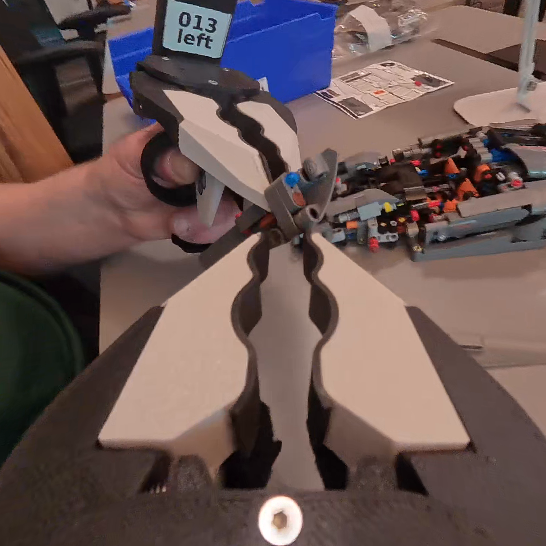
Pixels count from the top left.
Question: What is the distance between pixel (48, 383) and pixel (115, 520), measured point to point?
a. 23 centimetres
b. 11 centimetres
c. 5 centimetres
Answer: a

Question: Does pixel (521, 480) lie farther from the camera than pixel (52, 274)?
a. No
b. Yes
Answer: a

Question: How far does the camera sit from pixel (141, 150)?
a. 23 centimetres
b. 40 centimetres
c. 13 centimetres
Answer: a

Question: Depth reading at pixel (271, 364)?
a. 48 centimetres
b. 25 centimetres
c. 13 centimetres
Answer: b

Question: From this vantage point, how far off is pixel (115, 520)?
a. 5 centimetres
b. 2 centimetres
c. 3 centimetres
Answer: a

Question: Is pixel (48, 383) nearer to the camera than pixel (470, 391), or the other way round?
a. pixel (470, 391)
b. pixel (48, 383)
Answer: a

